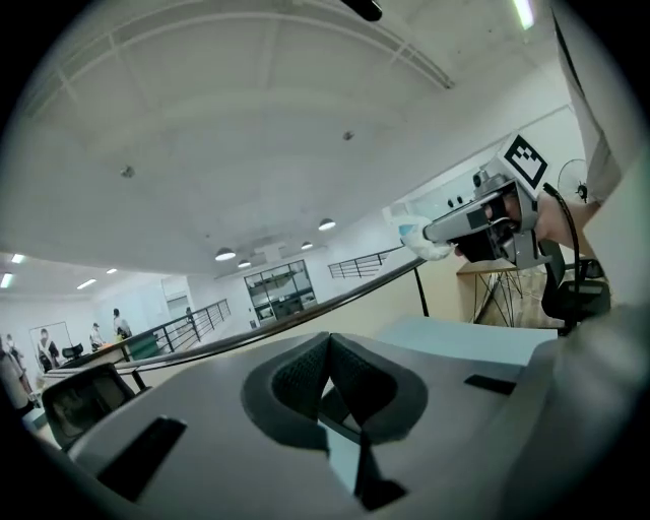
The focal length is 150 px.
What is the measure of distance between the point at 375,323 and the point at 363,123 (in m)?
3.012

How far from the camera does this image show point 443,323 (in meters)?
0.648

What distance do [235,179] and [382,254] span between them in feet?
15.055

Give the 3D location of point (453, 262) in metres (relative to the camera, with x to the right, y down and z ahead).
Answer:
(1.208, 0.045, 1.211)

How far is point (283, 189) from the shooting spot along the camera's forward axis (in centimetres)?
346.6

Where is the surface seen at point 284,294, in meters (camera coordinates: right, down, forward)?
(-1.983, 1.729, 7.031)

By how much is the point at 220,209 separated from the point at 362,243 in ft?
15.725

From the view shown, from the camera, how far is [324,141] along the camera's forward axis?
243.6 cm

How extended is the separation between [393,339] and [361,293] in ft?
1.007

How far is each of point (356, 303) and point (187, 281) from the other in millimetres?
5497

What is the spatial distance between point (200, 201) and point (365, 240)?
5.223 m

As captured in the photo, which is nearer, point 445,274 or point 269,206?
point 445,274

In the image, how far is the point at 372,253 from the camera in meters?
5.422

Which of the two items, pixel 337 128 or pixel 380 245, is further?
pixel 380 245

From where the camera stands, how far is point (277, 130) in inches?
79.26

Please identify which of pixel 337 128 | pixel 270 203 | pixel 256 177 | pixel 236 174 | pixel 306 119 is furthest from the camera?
pixel 270 203

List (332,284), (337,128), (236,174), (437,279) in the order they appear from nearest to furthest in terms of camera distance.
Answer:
(437,279)
(337,128)
(236,174)
(332,284)

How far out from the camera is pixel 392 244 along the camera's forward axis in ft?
15.296

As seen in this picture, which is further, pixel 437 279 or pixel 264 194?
pixel 264 194

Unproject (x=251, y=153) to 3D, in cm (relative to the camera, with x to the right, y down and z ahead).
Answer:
(-134.9, -187.2, 227.3)

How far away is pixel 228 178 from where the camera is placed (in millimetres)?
2560

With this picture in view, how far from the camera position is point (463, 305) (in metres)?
1.223

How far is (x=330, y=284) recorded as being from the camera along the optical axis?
7720mm
